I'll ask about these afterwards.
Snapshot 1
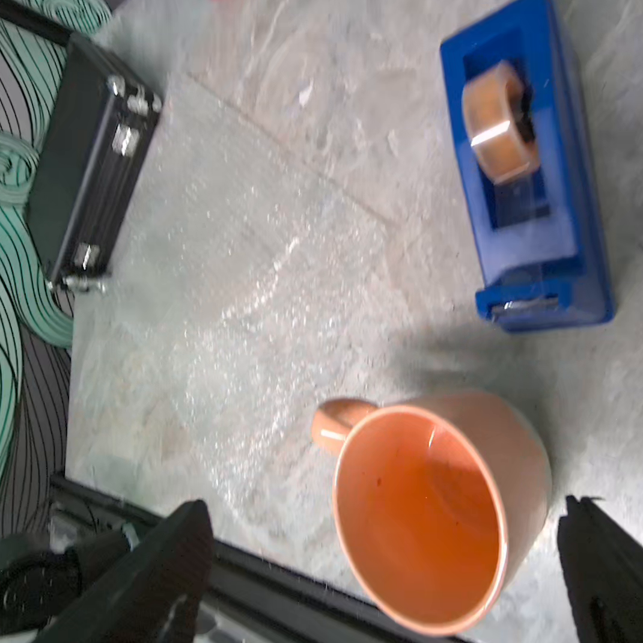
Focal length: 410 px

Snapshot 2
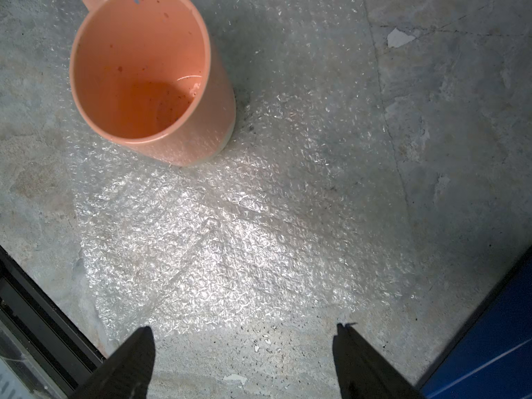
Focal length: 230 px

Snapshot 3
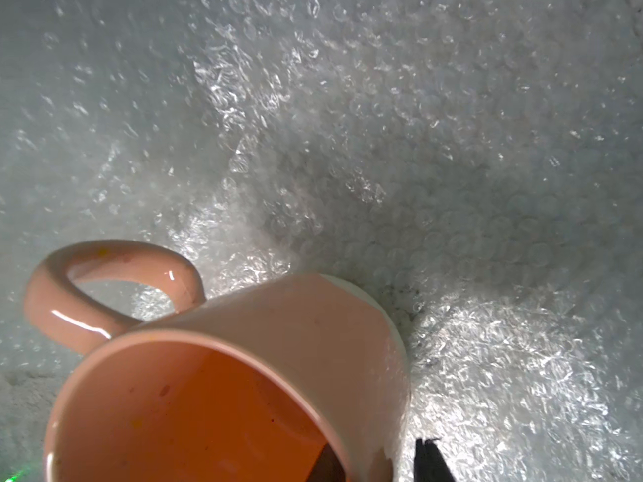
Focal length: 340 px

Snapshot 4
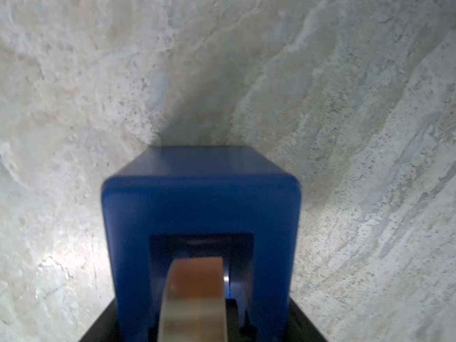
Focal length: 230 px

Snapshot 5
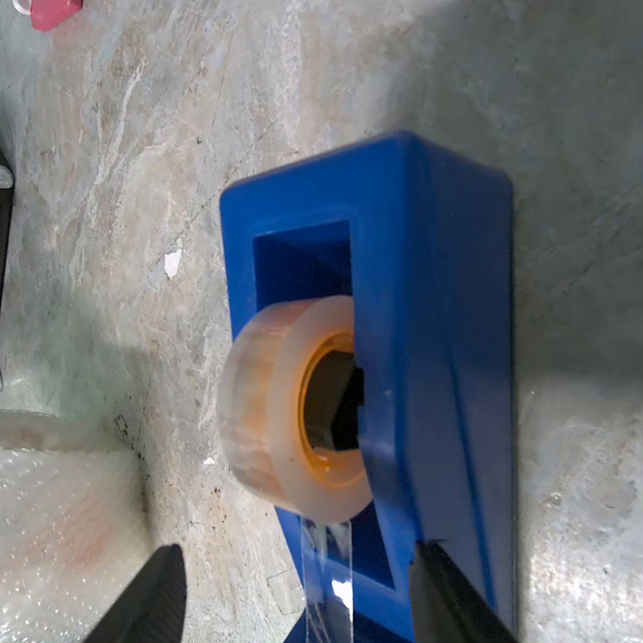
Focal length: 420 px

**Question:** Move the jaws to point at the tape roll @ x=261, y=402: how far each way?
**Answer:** Left 0.006 metres, up 0.037 metres.

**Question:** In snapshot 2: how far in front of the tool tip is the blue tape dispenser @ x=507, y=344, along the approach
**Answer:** 0.039 metres.

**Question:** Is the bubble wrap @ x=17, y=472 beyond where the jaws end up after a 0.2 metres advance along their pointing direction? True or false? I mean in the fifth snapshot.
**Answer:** False.

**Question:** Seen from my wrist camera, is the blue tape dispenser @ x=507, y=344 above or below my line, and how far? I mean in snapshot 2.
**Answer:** Down 0.056 metres.

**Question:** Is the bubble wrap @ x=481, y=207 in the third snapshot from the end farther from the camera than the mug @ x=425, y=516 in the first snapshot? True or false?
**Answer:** False.

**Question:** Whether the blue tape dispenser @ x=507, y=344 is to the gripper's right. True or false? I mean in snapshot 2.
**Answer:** True.

